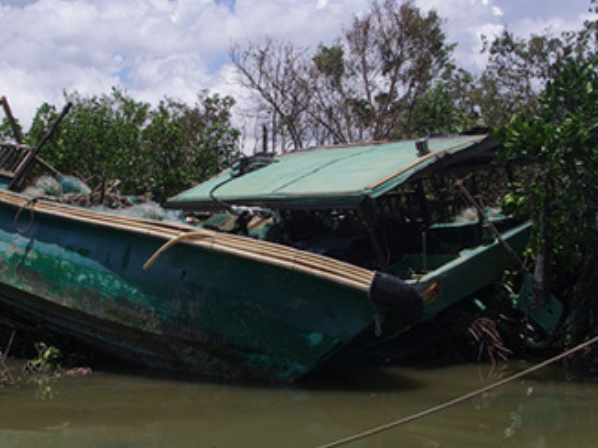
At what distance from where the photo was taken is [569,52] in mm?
9264

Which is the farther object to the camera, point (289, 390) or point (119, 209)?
point (119, 209)

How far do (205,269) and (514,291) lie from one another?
10.9 feet

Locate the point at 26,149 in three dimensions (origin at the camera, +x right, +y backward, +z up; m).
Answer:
(-2.82, -9.99, 0.77)

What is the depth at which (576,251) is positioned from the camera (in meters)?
8.55

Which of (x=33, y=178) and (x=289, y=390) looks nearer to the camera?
(x=289, y=390)

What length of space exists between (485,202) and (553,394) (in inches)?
165

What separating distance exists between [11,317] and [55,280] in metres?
1.17

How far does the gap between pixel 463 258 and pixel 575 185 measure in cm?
113

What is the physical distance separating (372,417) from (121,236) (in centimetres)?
274

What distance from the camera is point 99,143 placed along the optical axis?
14207 millimetres

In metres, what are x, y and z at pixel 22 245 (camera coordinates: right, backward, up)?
(-2.55, -8.92, -0.20)

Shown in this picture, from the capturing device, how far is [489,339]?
9.48 metres

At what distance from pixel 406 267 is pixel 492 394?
65.9 inches

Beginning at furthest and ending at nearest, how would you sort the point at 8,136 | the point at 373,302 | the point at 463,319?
the point at 8,136, the point at 463,319, the point at 373,302

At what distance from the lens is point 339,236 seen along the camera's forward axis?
9.99 metres

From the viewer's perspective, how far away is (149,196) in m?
14.0

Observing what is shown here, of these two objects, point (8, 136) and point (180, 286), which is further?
point (8, 136)

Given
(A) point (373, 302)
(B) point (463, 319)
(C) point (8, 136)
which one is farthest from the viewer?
(C) point (8, 136)

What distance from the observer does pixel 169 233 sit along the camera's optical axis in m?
8.06

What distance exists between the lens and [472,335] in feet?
31.0

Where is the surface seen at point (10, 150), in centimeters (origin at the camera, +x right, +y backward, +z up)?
(-307, -1025, 78)

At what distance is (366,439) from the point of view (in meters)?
6.35
